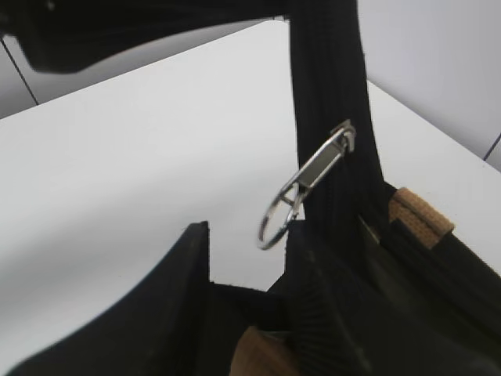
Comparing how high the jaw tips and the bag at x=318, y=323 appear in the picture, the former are higher.
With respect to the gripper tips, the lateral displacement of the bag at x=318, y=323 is 14 mm right.
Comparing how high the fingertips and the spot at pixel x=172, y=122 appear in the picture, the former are lower.
